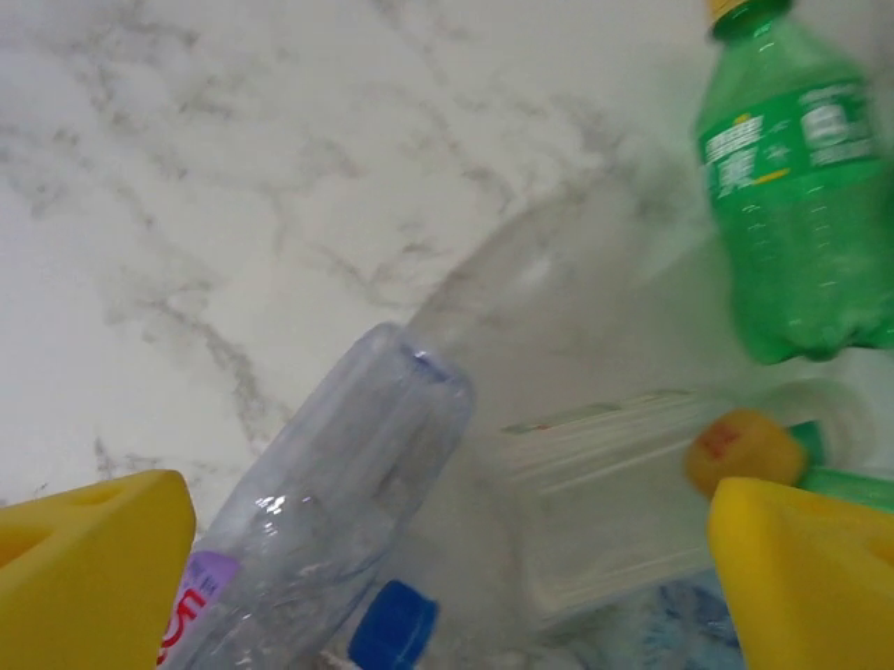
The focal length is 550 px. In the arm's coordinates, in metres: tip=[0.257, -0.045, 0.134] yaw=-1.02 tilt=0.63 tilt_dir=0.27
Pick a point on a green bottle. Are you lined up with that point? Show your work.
Green bottle: pixel (789, 210)
Where the gripper would land if lowered straight down: (389, 435)
Offset right in the picture ≈ 0.140 m
Offset up in the picture ≈ 0.085 m
Picture right, in the arm's axes = (cos(yaw), sin(yaw)) = (cos(-1.02), sin(-1.02)) = (0.523, -0.852)
Picture up, in the arm's axes = (-sin(yaw), cos(yaw)) = (0.852, 0.523)
Move = offset right × picture right + offset up × picture up = 0.140 × (0.523, -0.852) + 0.085 × (0.852, 0.523) = (0.146, -0.075) m
Goal = tip + move = (0.257, -0.045) + (0.146, -0.075) = (0.403, -0.120) m
Distance to move = √(0.146² + (-0.075)²) = 0.164 m
Lined up (within 0.02 m)? 0.164 ≥ 0.02, so no
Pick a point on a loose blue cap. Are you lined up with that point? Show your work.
Loose blue cap: pixel (393, 630)
Where the gripper would land if lowered straight down: (389, 435)
Offset right in the picture ≈ 0.000 m
Offset up in the picture ≈ -0.062 m
Picture right, in the arm's axes = (cos(yaw), sin(yaw)) = (cos(-1.02), sin(-1.02)) = (0.523, -0.852)
Picture up, in the arm's axes = (-sin(yaw), cos(yaw)) = (0.852, 0.523)
Move = offset right × picture right + offset up × picture up = 0.000 × (0.523, -0.852) + (-0.062) × (0.852, 0.523) = (-0.053, -0.032) m
Goal = tip + move = (0.257, -0.045) + (-0.053, -0.032) = (0.204, -0.077) m
Distance to move = √((-0.053)² + (-0.032)²) = 0.062 m
Lined up (within 0.02 m)? 0.062 ≥ 0.02, so no
